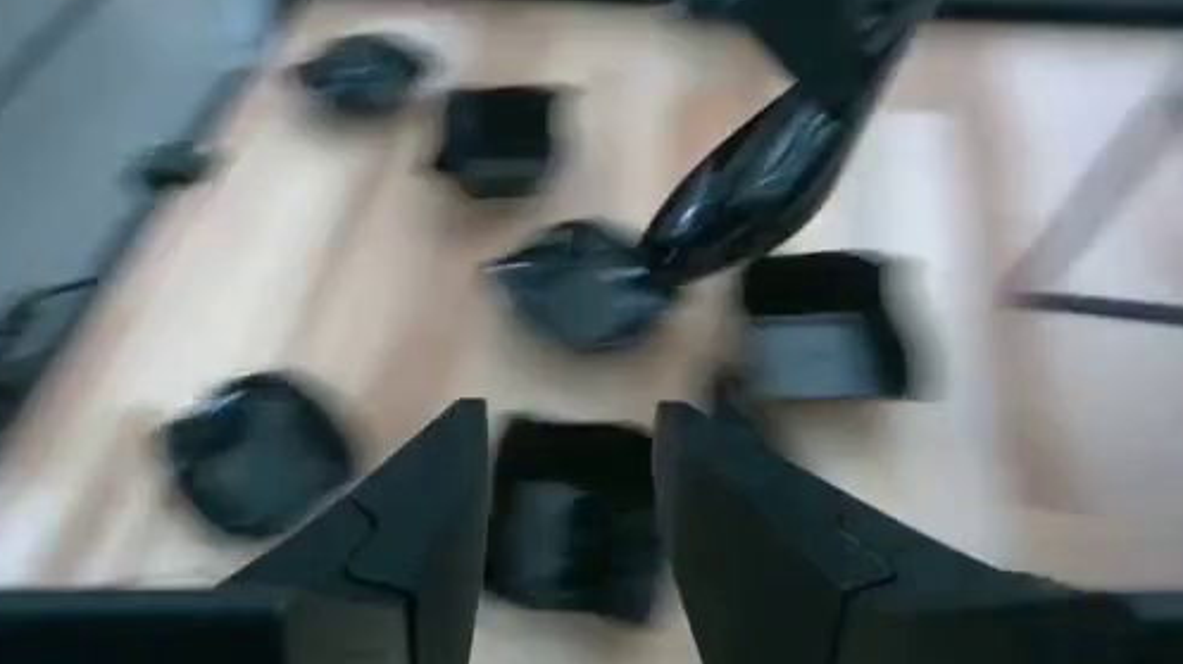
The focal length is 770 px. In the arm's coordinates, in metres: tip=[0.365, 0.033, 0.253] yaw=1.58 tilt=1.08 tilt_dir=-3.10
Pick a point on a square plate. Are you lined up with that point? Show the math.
Square plate: at (570, 515)
Where the gripper would land if lowered straight down: below the image
Gap right in the image: about 0.006 m
Gap up in the image: about 0.103 m
Image right, in the arm's axes = (cos(yaw), sin(yaw)) = (cos(1.58), sin(1.58)) = (-0.009, 1.000)
Image up, in the arm's axes = (-sin(yaw), cos(yaw)) = (-1.000, -0.009)
Move = gap right * image right + gap up * image up = 0.006 * (-0.009, 1.000) + 0.103 * (-1.000, -0.009) = (-0.103, 0.005) m
Target = tip + move = (0.365, 0.033) + (-0.103, 0.005) = (0.262, 0.038) m
Distance to move = sqrt((-0.103)^2 + 0.005^2) = 0.103 m
Lined up (within 0.02 m)? 0.103 >= 0.02, so no
